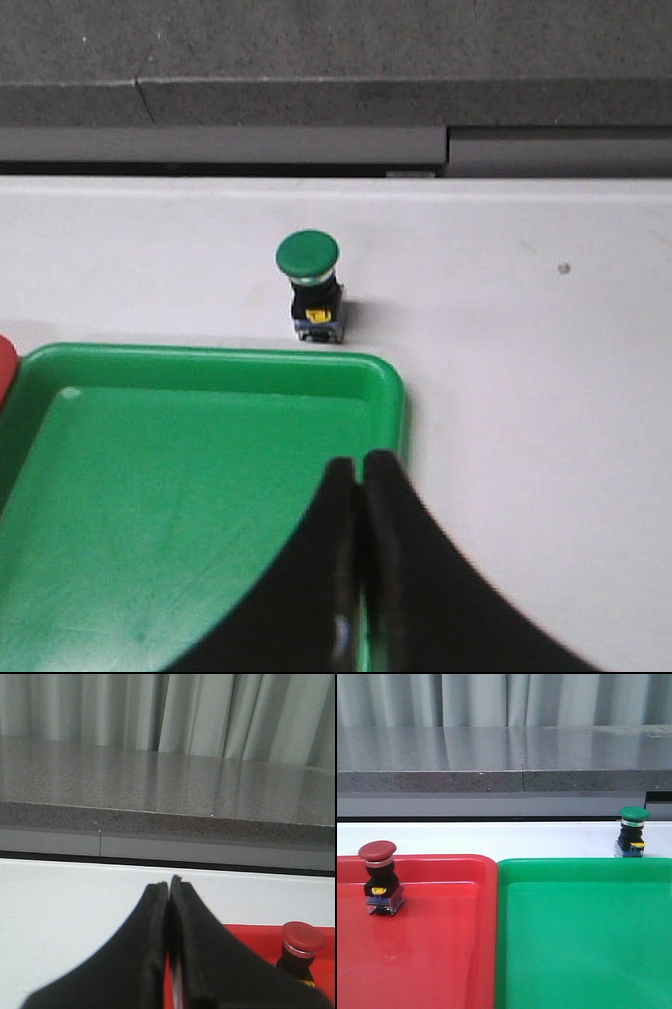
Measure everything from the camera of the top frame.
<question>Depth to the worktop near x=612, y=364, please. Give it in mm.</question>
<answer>I'd say 433 mm.</answer>
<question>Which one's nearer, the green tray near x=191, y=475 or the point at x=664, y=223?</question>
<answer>The green tray near x=191, y=475, it seems.</answer>
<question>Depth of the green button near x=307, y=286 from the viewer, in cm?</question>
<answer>Approximately 41.9 cm.</answer>
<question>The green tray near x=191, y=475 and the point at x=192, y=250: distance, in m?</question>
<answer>Somewhere around 0.189 m.</answer>
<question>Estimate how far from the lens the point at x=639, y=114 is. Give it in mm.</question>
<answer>That's 467 mm.</answer>
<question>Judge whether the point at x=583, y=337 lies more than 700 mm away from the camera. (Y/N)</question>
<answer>N</answer>
